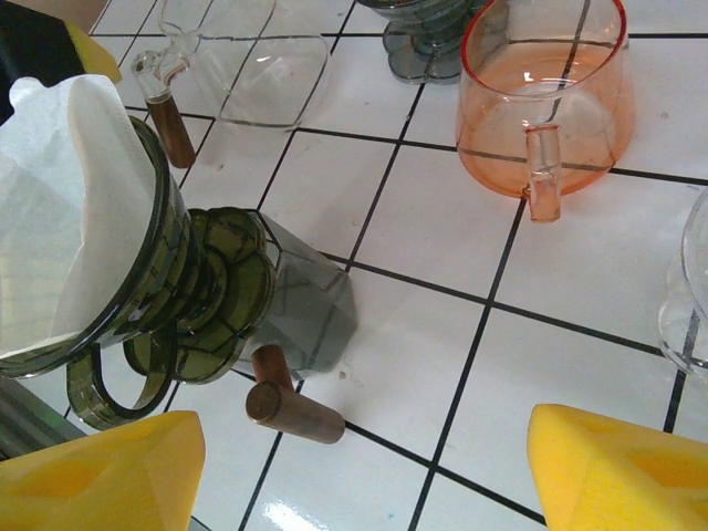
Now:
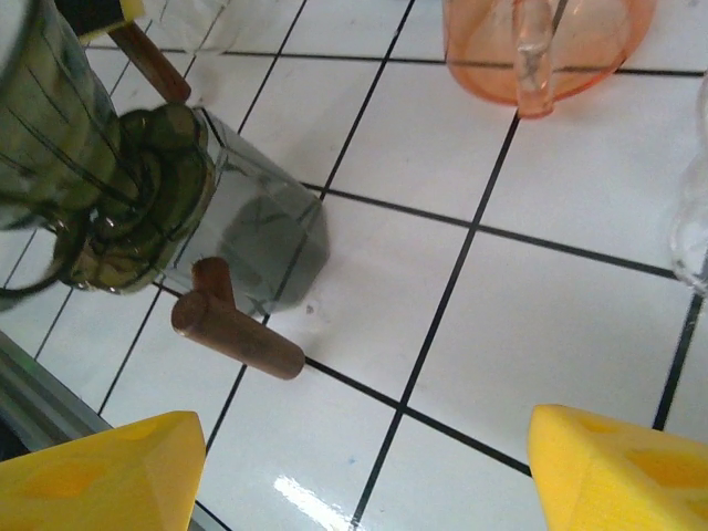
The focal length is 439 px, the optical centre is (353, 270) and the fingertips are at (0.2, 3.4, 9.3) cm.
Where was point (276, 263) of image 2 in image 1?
[309, 333]
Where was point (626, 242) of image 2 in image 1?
[620, 323]
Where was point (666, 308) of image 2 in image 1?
[656, 379]
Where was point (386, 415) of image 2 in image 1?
[420, 474]
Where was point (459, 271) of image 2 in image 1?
[478, 344]
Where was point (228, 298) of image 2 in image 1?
[288, 384]
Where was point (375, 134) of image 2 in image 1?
[394, 212]
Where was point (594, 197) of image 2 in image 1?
[592, 282]
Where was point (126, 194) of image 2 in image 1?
[200, 297]
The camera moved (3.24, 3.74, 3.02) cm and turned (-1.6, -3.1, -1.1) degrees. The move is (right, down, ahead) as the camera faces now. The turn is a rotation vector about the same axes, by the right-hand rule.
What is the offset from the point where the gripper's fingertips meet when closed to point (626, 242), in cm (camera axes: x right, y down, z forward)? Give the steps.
Same point in image 1: (620, 323)
Lens distortion: small
With the camera's turn undone = (620, 323) rotated by (1.6, 3.1, 1.1) degrees = (652, 318)
Disparity in y = 318 - 242 = 76 px
Pixels from centre = 318 - 270 = 48 px
Depth = (focal length * move down - pixels from centre * move ahead) / disparity = (439 * 3.74 - 48 * 3.02) / 76 = (1641.86 - 144.96) / 76 = 1496.9 / 76 = 19.7 cm
Right of the camera: about 12.4 cm
Down from the camera: about -1.2 cm
Offset = (right, down, depth) - fingertips = (12.4, -1.2, 19.7) - (0.2, 3.4, 9.3) = (12.2, -4.6, 10.4) cm
Between the fingers? no
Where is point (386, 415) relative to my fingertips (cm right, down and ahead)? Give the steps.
Same point in image 1: (420, 474)
Lens distortion: small
With the camera's turn undone = (420, 474) rotated by (1.6, 3.1, 1.1) degrees = (440, 463)
Disparity in x = 440 - 386 = 54 px
Pixels from centre = 440 - 353 = 87 px
Depth = (focal length * move right - pixels from centre * move ahead) / disparity = (439 * 3.24 - 87 * 3.02) / 54 = (1422.36 - 262.74) / 54 = 1159.62 / 54 = 21.5 cm
Right of the camera = (x - centre x) * depth / focal length = (386 - 353) * 21.5 / 439 = 1.6 cm
Down from the camera = (y - centre y) * depth / focal length = (415 - 270) * 21.5 / 439 = 7.1 cm
Offset = (right, down, depth) - fingertips = (1.6, 7.1, 21.5) - (0.2, 3.4, 9.3) = (1.4, 3.7, 12.2) cm
Between the fingers? no
